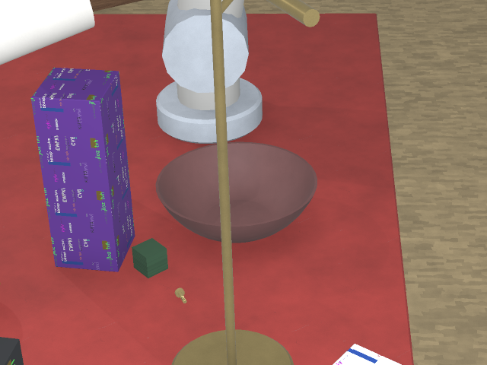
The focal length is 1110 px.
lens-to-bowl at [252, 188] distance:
4.3 feet
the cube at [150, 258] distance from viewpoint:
3.8 feet
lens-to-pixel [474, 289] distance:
7.3 feet
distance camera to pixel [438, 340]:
6.9 feet
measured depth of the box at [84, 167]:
3.7 feet
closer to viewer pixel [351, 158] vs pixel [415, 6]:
Pixel [351, 158]
